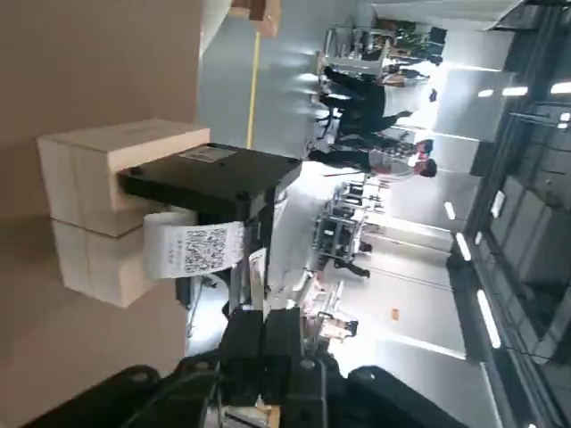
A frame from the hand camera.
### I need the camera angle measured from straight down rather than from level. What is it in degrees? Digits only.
73

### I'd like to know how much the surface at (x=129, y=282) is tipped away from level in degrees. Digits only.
0

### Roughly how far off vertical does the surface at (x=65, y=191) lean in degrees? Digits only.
1

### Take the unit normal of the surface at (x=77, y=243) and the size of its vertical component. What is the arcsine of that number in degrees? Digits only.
1

